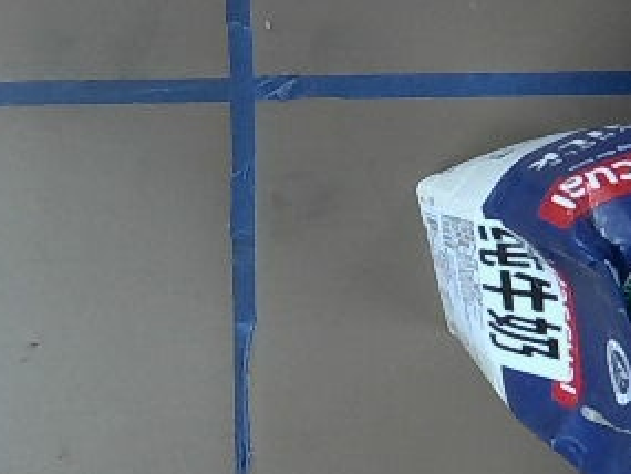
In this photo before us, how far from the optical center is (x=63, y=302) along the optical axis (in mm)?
445

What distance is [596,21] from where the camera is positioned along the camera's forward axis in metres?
0.437

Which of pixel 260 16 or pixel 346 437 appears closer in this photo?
pixel 260 16

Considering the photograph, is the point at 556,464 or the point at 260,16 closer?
the point at 260,16

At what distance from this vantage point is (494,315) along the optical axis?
0.348 m

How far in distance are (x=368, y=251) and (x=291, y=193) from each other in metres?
0.042

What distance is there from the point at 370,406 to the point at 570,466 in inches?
3.81

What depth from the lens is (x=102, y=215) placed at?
0.440 meters

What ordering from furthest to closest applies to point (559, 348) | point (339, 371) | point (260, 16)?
point (339, 371), point (260, 16), point (559, 348)

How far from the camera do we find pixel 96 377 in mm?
452

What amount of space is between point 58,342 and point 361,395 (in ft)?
0.447

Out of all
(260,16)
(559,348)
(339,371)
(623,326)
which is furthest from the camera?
(339,371)

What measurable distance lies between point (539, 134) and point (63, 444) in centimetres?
25.0

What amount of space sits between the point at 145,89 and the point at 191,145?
3.0cm

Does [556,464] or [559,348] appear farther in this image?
[556,464]

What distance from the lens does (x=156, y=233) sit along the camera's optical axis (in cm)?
44.2

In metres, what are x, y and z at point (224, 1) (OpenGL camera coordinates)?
(-0.037, 0.097, -0.428)

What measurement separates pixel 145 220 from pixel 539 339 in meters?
0.190

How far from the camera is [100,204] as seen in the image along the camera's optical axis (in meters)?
0.439

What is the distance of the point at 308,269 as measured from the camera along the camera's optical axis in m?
0.448

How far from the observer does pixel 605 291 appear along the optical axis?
267 millimetres

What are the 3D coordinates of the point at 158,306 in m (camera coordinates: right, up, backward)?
(-0.069, -0.031, -0.448)

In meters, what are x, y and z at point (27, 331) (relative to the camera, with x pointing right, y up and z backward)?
(-0.126, -0.041, -0.447)
